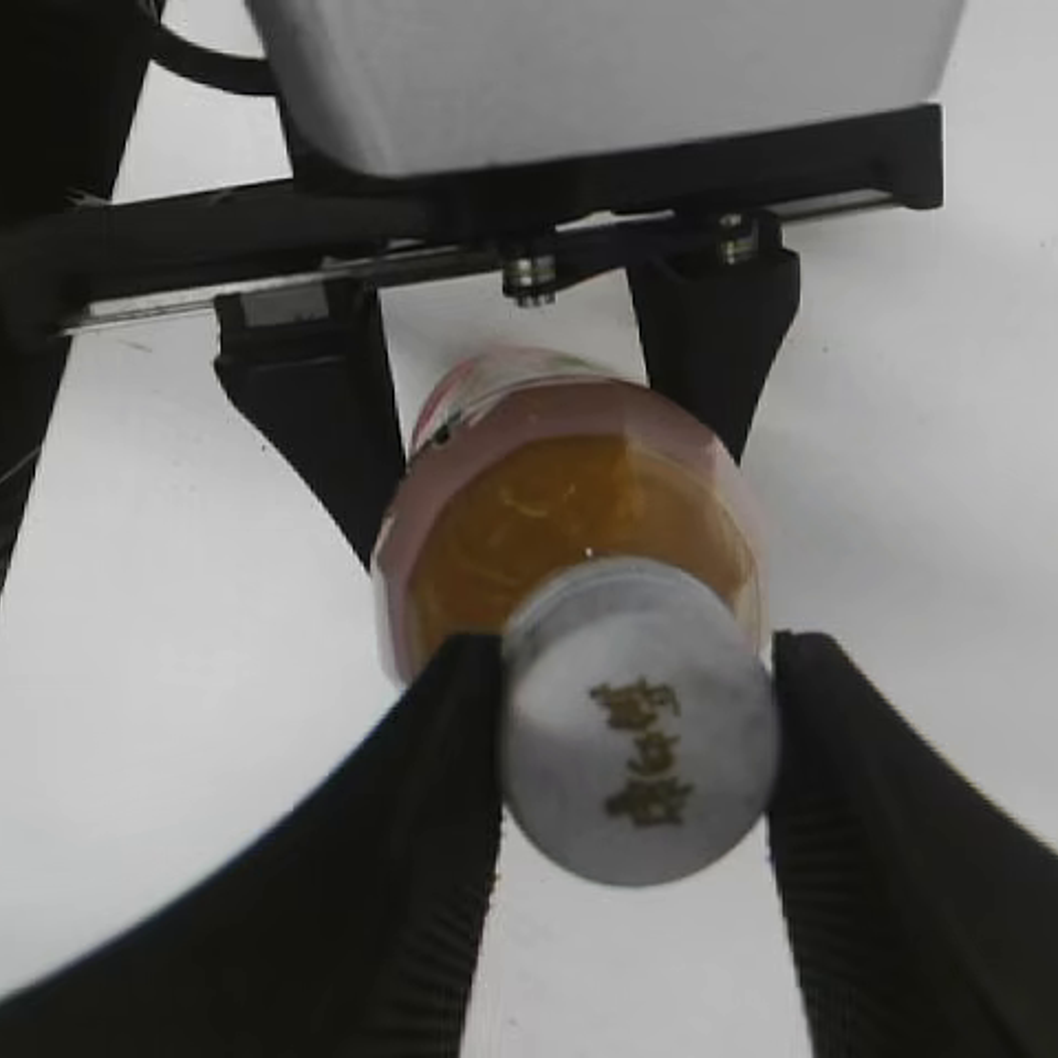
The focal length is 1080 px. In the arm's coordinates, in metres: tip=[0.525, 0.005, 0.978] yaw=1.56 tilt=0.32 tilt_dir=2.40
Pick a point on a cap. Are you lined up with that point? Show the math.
Cap: pixel (642, 752)
Spot straight below the gripper: (640, 715)
Offset right in the image ≈ -0.004 m
Offset up in the image ≈ 0.004 m
Image right, in the arm's axes = (cos(yaw), sin(yaw)) = (cos(1.56), sin(1.56)) = (0.011, 1.000)
Image up, in the arm's axes = (-sin(yaw), cos(yaw)) = (-1.000, 0.011)
Move = offset right · image right + offset up · image up = -0.004 · (0.011, 1.000) + 0.004 · (-1.000, 0.011) = (-0.004, -0.004) m
New position = tip + move = (0.525, 0.005) + (-0.004, -0.004) = (0.521, 0.001) m
Length of the move = √((-0.004)² + (-0.004)²) = 0.006 m
Lined up (within 0.02 m)? 0.006 < 0.02, so yes
